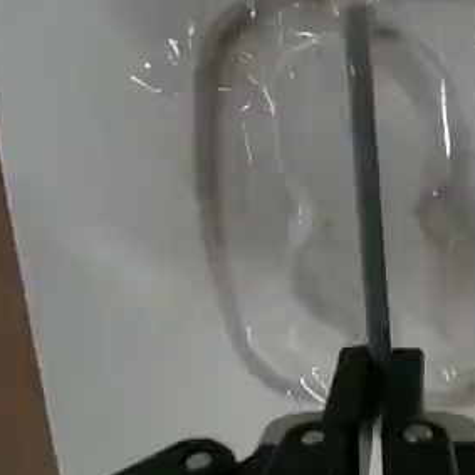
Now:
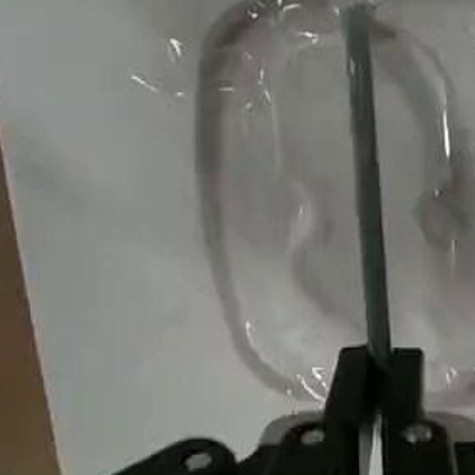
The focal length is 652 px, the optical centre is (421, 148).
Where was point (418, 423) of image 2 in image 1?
on the gripper
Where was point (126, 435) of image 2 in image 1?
out of view
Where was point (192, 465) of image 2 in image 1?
on the gripper
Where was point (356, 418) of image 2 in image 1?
on the gripper
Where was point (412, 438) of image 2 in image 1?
on the gripper
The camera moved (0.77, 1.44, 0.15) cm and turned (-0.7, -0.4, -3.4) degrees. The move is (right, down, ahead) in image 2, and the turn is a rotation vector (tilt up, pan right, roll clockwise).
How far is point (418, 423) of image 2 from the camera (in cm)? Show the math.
In image 1: it moves with the camera, so can't triangulate
Estimated depth ~ 11.0 cm
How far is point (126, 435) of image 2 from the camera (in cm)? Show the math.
In image 1: out of view, so can't triangulate
Estimated depth ~ 21.7 cm
